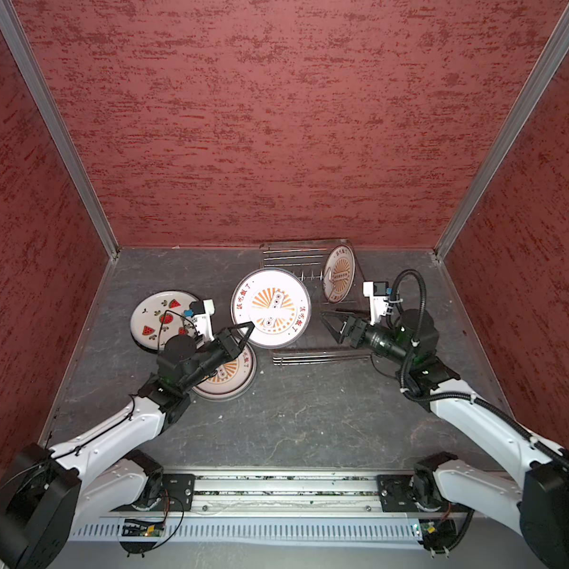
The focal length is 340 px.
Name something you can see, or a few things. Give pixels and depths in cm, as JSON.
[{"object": "aluminium base rail", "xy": [215, 494], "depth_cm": 76.3}]
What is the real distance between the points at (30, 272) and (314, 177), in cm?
80.6
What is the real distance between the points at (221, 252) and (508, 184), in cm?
90.4
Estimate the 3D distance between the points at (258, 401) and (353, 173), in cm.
71.5
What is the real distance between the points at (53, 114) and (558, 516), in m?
1.238
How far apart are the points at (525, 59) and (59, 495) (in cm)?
123.8
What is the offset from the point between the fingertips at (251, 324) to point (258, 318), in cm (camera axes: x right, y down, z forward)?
1.6, -1.4, 0.1
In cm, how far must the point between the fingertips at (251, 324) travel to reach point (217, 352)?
11.4
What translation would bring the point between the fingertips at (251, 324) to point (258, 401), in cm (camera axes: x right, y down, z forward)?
1.4, 21.5, 11.2
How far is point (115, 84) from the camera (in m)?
0.852
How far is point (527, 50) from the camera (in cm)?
80.4
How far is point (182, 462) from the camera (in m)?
0.796
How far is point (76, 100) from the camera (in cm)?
88.2
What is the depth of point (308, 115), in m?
0.904
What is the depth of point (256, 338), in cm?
77.0
